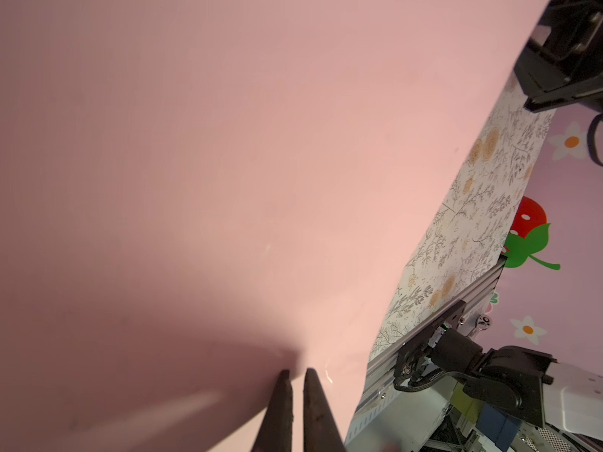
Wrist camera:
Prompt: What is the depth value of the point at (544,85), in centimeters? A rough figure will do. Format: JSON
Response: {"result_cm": 23}

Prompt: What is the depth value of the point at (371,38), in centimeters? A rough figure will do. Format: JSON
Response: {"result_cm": 5}

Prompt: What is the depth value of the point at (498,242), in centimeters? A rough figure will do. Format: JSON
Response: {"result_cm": 52}

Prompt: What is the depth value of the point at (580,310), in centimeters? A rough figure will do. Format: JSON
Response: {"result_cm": 52}

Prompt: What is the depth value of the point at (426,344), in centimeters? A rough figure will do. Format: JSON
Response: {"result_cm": 40}

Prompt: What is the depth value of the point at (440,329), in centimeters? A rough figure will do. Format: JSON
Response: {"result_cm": 42}

